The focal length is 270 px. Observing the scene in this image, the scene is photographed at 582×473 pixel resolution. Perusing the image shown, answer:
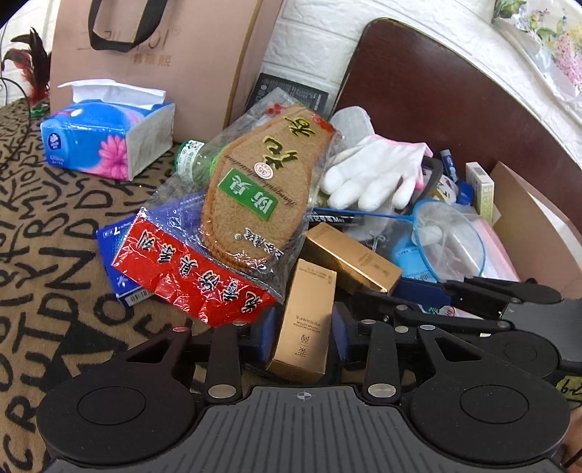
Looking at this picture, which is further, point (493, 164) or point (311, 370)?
point (493, 164)

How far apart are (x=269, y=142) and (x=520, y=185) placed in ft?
1.210

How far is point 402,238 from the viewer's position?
245 millimetres

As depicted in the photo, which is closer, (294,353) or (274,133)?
(294,353)

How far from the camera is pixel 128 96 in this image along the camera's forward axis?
20.6 centimetres

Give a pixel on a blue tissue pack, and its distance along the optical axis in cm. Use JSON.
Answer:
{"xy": [106, 140], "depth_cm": 18.9}

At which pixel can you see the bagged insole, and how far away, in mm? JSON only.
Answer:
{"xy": [262, 189], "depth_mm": 193}

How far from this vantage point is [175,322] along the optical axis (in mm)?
151

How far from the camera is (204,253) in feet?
0.490

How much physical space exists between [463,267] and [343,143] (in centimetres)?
19.4

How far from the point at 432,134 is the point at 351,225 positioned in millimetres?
252

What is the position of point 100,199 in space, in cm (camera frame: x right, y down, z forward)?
(-18.5, -4.4, 19.6)

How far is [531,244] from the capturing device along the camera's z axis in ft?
0.882

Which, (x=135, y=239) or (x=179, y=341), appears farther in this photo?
(x=135, y=239)

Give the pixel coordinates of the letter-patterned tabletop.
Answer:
(44,233)

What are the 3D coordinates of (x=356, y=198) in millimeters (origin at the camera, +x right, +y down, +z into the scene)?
(50, -45, 244)

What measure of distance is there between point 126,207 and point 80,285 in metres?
0.087

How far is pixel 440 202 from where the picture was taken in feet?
0.835

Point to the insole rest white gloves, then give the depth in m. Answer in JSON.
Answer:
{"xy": [371, 175], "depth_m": 0.254}

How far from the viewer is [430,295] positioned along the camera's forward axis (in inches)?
7.32

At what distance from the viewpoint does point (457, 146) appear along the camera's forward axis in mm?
375

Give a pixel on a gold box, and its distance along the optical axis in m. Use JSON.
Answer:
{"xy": [305, 320], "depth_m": 0.145}
